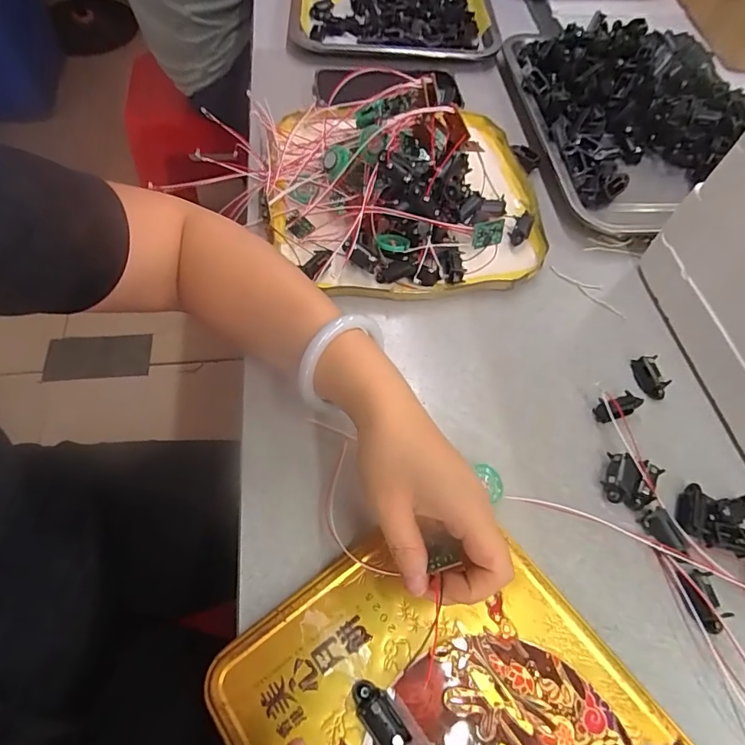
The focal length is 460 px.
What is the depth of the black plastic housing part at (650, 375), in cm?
35.7
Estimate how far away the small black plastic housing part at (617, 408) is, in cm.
34.2
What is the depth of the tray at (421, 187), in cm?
39.9
